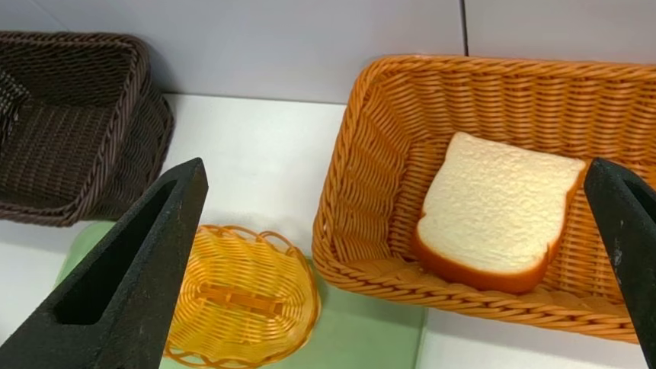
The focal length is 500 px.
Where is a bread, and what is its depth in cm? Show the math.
Pixel: (504, 187)
Edges: (428, 190), (560, 237)
Size in the image = √((560 − 428)² + (237 − 190)²) = 140 px
True size ≈ 10.1 cm
Distance from the camera = focal length × true size ÷ size in the image = 500 × 10.1 ÷ 140 = 36.1 cm
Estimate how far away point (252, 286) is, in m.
0.444
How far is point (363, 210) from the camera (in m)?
0.409
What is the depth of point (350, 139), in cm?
39.3
